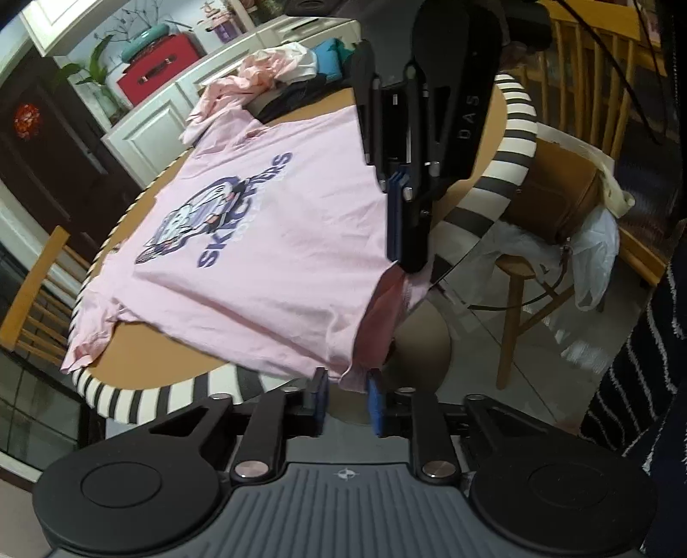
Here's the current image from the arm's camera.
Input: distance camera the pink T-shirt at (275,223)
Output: I'd estimate 27.3 cm.
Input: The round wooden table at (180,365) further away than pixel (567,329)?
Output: no
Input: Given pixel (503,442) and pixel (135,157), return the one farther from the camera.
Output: Pixel (135,157) sits farther back.
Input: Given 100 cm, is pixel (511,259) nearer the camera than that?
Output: yes
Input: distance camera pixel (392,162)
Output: That's 16.1 cm.
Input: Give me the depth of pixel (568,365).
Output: Close to 76.3 cm.
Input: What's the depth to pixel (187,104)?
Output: Approximately 115.6 cm.
